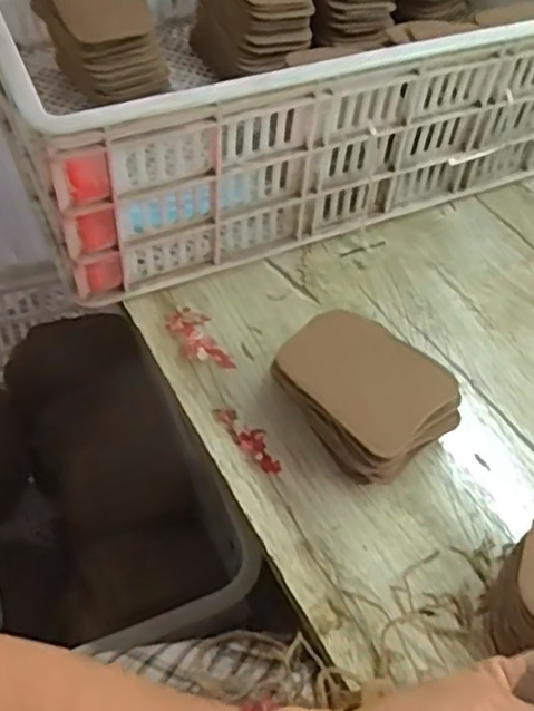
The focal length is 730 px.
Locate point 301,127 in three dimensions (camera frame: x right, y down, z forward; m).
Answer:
(0.027, -0.179, 0.562)

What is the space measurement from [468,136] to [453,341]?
203 mm

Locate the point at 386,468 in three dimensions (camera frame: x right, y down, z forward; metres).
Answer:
(0.082, 0.076, 0.502)

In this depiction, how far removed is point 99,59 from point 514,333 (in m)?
0.48

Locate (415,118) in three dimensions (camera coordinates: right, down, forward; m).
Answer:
(0.128, -0.205, 0.614)

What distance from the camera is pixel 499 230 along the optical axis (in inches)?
27.66

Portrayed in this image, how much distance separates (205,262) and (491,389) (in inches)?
10.40

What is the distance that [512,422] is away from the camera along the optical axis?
574 millimetres

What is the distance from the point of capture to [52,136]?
1.523ft

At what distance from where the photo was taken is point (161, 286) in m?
0.63

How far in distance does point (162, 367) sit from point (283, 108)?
0.724ft

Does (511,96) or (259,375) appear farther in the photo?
(511,96)

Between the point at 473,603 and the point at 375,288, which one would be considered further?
the point at 375,288

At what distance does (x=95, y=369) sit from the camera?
2.853 feet

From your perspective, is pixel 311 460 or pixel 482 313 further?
pixel 482 313

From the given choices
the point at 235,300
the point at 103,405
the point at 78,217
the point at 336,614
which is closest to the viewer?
the point at 336,614

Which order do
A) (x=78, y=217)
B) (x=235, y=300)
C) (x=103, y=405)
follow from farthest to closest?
(x=103, y=405) → (x=235, y=300) → (x=78, y=217)

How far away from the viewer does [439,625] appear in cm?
47.0

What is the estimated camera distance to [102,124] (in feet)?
1.54

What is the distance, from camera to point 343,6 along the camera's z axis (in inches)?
31.67

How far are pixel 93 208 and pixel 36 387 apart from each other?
1.359 feet

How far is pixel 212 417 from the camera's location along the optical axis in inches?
21.91

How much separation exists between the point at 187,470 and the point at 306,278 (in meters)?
0.26
